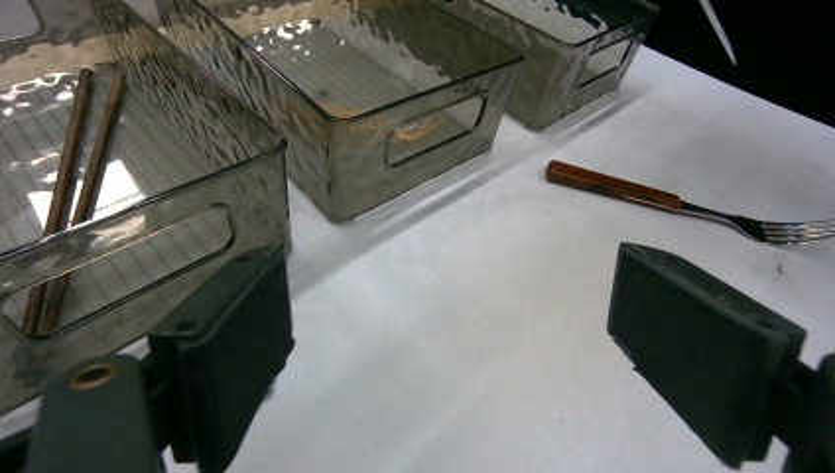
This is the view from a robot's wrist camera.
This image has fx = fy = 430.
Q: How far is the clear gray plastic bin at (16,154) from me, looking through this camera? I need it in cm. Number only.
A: 26.5
